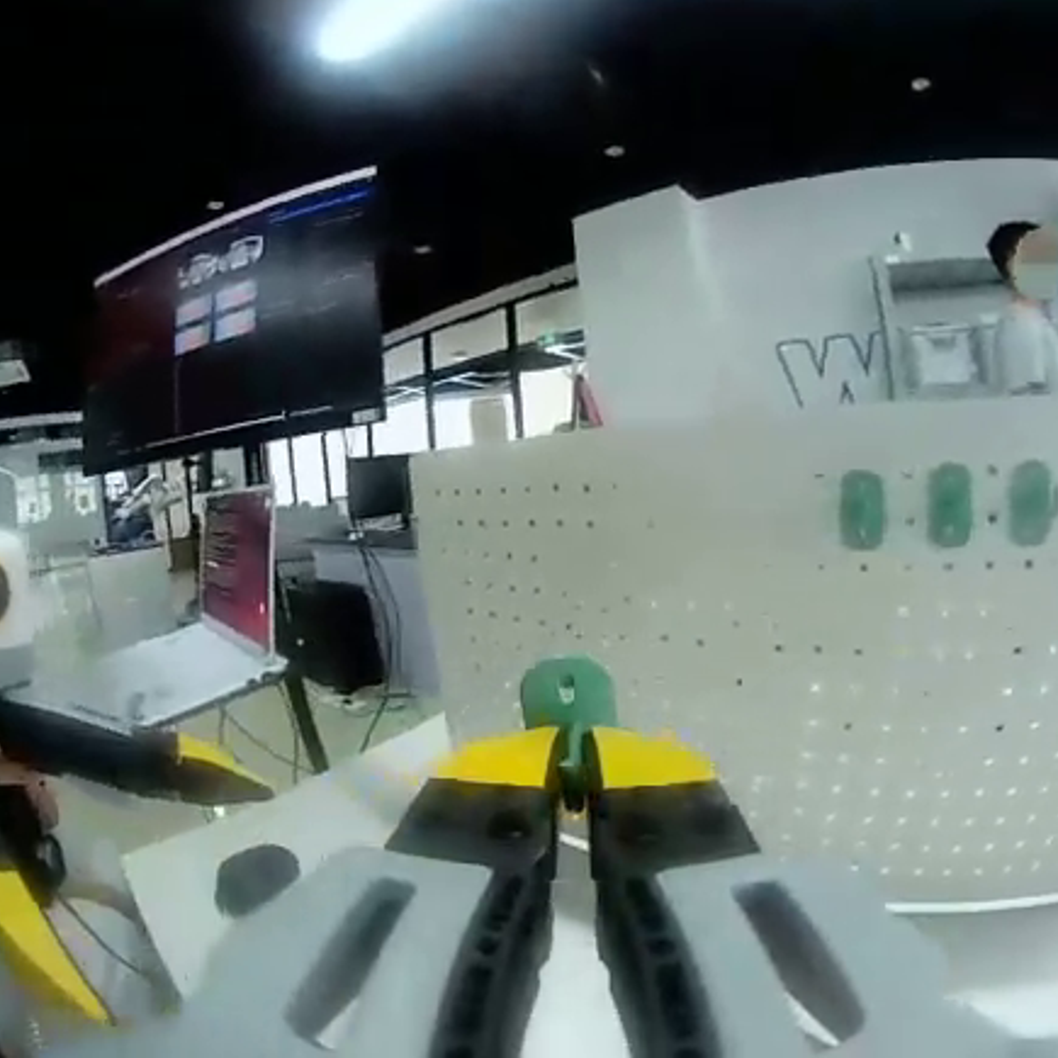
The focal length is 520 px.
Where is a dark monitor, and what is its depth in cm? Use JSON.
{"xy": [375, 480], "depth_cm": 286.7}
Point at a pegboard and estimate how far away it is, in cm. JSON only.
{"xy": [920, 691], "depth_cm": 23.2}
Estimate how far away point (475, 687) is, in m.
0.443
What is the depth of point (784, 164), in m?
2.279
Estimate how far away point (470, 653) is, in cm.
43.9
